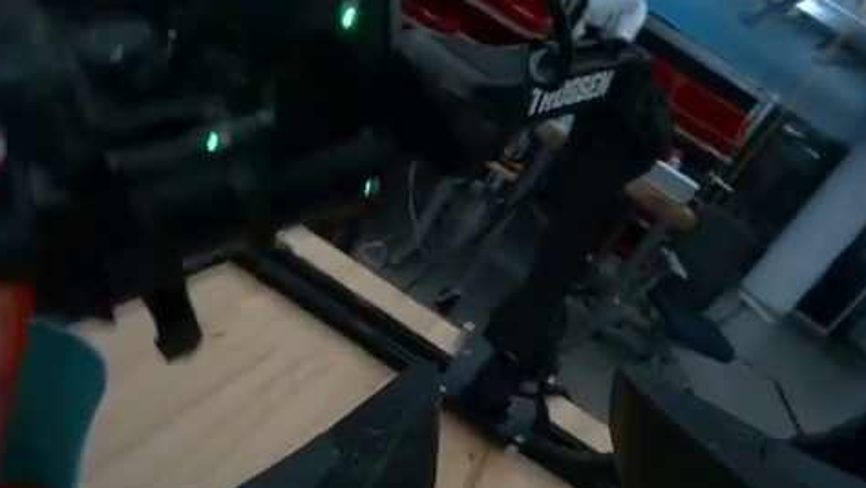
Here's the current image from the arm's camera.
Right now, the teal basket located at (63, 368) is 0.359 m from the gripper tips.
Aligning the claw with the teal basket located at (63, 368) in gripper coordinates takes 0.262 m to the left and 0.110 m down.
